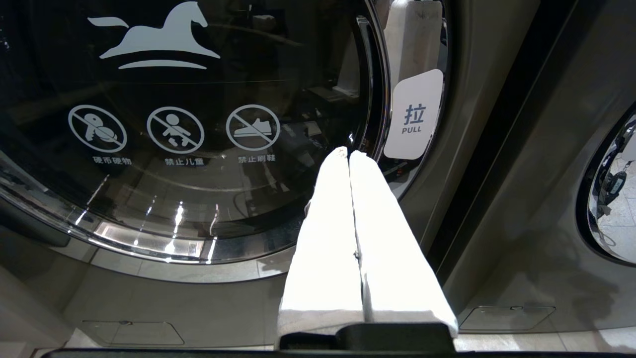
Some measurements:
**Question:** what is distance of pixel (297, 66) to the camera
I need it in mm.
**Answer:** Somewhere near 284 millimetres.

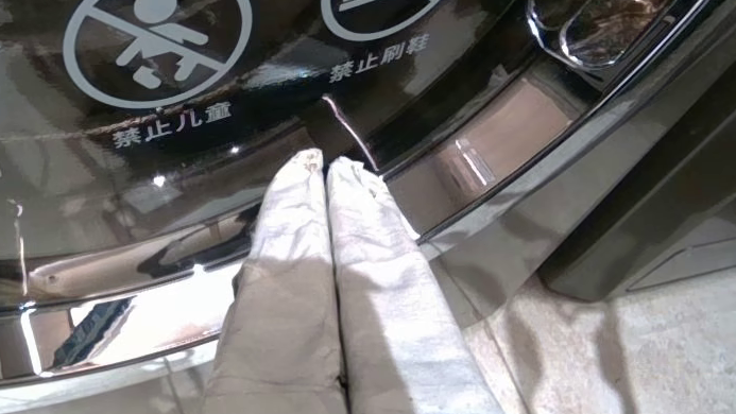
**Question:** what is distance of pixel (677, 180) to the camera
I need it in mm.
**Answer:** Somewhere near 586 millimetres.

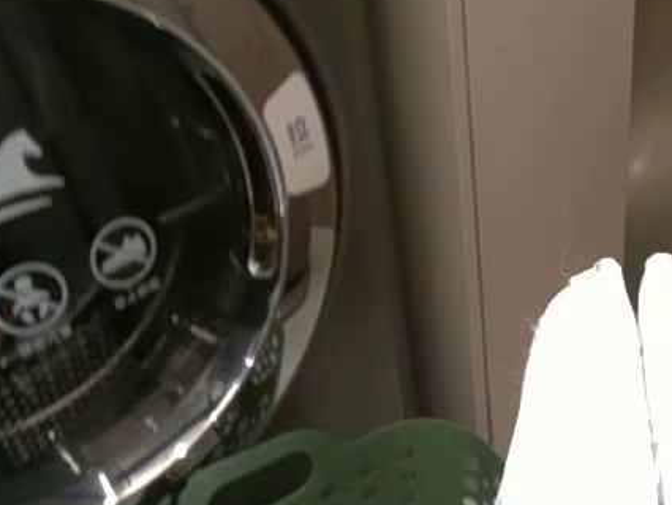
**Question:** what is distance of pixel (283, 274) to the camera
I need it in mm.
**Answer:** Somewhere near 894 millimetres.

